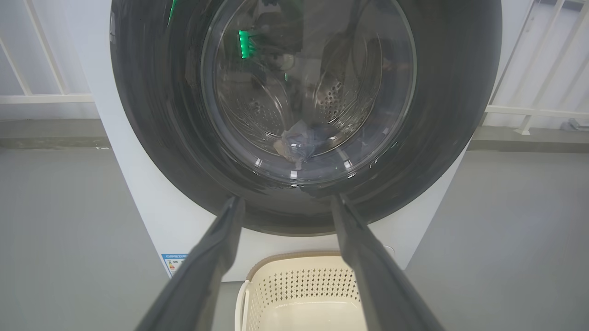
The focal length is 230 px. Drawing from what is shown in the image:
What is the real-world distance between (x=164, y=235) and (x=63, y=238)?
1.374 feet

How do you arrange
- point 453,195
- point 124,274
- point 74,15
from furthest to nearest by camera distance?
1. point 453,195
2. point 124,274
3. point 74,15

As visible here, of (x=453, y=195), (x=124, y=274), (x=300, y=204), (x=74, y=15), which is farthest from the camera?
(x=453, y=195)

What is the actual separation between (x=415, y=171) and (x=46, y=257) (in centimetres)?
92.3

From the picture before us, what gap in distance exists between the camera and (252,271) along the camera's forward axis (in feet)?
1.505

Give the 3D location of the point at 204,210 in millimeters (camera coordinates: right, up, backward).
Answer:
(-180, -67, -445)

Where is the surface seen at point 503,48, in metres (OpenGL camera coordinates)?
(0.280, 0.173, -0.285)

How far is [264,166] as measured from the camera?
408 millimetres

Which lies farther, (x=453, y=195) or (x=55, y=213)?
(x=453, y=195)

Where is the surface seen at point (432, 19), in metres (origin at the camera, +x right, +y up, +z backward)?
(0.164, 0.189, -0.258)

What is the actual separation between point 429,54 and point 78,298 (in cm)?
84.2

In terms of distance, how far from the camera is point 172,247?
1.657ft

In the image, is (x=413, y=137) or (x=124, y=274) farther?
(x=124, y=274)

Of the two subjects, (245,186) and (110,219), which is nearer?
(245,186)

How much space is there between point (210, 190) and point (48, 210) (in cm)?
73.9

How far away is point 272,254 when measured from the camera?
515mm

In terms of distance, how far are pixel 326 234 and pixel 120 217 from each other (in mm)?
687

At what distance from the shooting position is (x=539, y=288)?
0.639 m

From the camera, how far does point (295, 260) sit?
1.621 feet

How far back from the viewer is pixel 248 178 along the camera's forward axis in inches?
15.55

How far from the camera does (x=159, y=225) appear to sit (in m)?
0.467

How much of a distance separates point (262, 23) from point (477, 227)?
3.357 ft

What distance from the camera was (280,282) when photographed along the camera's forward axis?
20.27 inches
